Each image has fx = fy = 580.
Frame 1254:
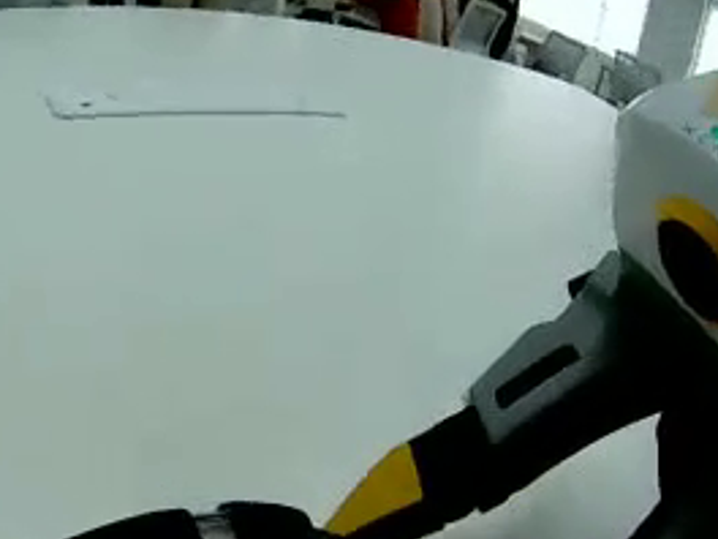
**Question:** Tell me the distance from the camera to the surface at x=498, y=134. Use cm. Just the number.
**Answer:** 64.0

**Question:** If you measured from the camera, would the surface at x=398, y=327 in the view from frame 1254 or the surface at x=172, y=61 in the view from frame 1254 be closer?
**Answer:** surface at x=398, y=327 in the view from frame 1254

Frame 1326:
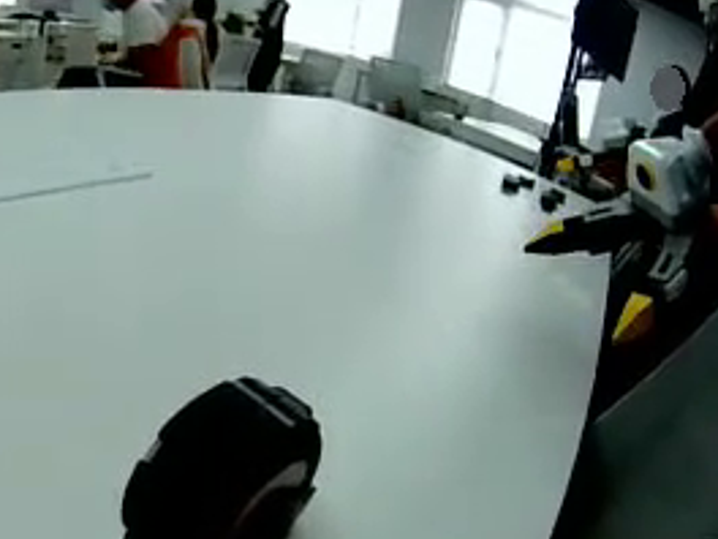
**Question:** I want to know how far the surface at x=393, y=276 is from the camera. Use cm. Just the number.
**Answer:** 59.6

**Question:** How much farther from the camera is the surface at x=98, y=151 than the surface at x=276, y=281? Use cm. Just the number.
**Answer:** 22.5

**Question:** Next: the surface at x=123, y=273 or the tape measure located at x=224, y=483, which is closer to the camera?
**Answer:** tape measure located at x=224, y=483

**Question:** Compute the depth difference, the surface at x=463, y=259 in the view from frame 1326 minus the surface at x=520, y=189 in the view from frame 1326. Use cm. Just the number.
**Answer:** -61.8

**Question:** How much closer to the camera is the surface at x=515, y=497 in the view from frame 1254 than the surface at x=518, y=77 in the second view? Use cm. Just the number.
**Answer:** 538.4

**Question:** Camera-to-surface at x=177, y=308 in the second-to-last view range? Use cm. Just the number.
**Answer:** 25.4

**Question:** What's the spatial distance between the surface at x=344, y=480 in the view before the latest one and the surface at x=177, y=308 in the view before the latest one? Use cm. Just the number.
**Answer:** 11.2

